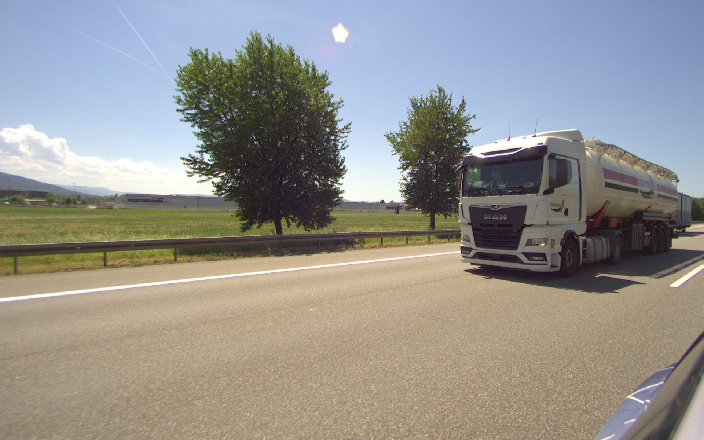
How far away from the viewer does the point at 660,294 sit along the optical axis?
696 cm

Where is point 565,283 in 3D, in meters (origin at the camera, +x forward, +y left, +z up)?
(8.05, -4.82, -1.44)

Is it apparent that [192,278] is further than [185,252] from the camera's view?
No

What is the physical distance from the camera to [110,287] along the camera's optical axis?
773cm

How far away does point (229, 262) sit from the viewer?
11.3m

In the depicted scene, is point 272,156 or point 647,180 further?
point 272,156

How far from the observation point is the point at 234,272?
9581 millimetres

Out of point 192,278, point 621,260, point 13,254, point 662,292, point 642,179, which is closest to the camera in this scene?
point 662,292

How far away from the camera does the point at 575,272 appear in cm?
919

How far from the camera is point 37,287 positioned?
731cm

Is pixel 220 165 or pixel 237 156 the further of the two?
pixel 237 156

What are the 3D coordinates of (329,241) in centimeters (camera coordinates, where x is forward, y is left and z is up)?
(1856, 91, -128)

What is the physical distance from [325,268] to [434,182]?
20405 mm

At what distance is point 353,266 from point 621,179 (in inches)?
353

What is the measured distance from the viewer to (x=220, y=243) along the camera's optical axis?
12.9m

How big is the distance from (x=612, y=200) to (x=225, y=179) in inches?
622

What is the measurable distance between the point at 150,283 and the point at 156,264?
3.26 metres

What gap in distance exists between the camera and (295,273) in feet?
30.0

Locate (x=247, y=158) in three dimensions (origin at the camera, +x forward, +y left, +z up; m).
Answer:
(18.12, 4.99, 2.77)

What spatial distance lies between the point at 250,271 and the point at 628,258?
509 inches

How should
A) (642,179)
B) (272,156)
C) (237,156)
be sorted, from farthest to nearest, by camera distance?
(272,156), (237,156), (642,179)

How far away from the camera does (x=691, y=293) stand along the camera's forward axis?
703 cm

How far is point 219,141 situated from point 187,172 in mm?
2183
